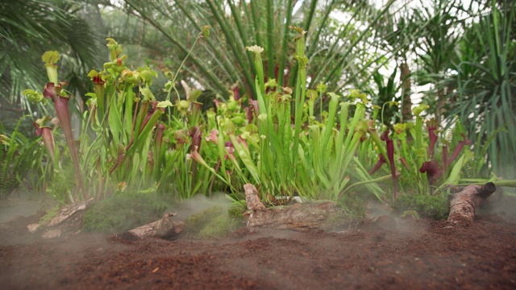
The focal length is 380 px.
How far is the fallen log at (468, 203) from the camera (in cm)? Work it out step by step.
Edge pixels: (489, 182), (457, 224)
Actual size ≈ 20.3 cm
Apparent size = √((489 − 457)² + (224 − 182)²) = 53 px
Distance = focal length × actual size / apparent size = 380 × 20.3 / 53 = 145.5 cm
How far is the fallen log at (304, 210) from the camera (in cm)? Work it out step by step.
Edge pixels: (244, 215), (352, 217)
Actual size ≈ 37.9 cm
Apparent size = √((352 − 244)² + (217 − 215)²) = 108 px
Distance = focal length × actual size / apparent size = 380 × 37.9 / 108 = 133.4 cm
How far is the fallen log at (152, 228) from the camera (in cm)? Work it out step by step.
Edge pixels: (123, 238), (176, 213)
Actual size ≈ 20.5 cm
Apparent size = √((176 − 123)² + (238 − 213)²) = 59 px
Distance = focal length × actual size / apparent size = 380 × 20.5 / 59 = 132.0 cm
